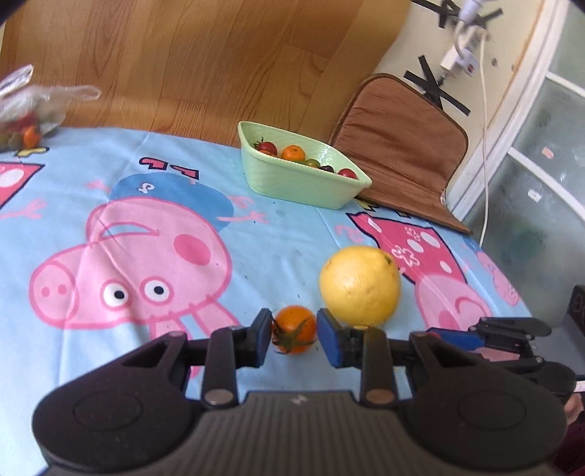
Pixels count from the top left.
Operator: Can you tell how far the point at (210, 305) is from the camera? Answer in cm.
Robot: 17.9 cm
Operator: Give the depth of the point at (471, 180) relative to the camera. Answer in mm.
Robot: 643 mm
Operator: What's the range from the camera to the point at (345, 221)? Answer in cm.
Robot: 34.8 cm
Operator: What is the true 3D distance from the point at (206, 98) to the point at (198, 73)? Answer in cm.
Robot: 5.2 cm
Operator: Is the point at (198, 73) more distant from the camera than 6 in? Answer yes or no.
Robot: yes
